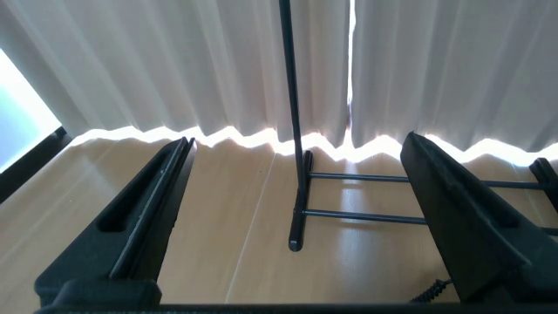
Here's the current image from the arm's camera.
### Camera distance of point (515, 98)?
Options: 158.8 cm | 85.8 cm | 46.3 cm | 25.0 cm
85.8 cm

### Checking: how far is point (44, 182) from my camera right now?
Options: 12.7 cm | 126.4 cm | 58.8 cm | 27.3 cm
126.4 cm

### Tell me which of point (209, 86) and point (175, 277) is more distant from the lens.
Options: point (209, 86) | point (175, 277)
point (209, 86)

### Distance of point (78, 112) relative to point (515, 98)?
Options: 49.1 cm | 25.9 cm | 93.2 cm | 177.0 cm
177.0 cm

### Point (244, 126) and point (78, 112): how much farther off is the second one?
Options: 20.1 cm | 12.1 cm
20.1 cm

